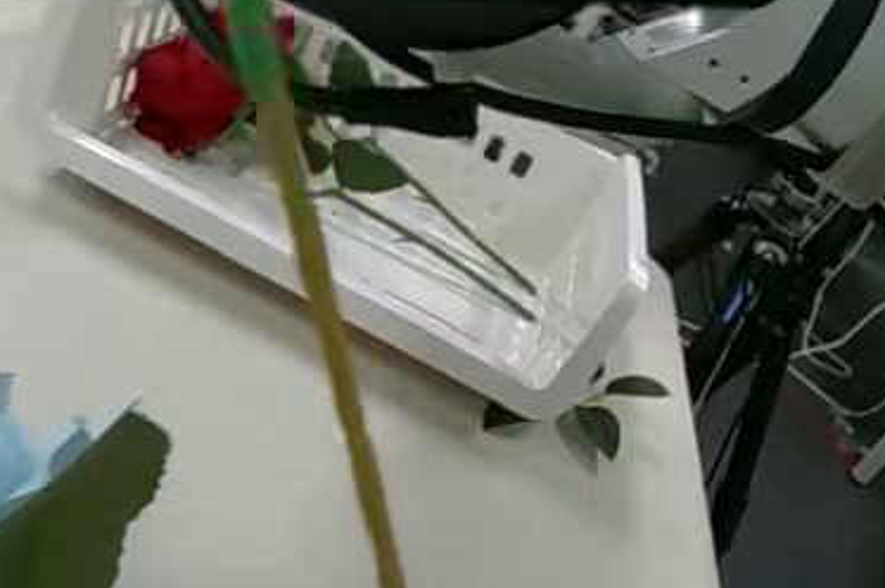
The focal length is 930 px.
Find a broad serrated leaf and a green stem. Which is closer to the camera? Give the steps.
Broad serrated leaf: pixel (352, 164), depth: about 61.8 cm
Green stem: pixel (414, 238), depth: about 68.9 cm
Depths: 61.8 < 68.9
Closer to the camera: broad serrated leaf
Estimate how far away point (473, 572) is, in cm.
46.2
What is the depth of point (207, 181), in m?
0.614
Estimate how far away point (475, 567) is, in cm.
46.6
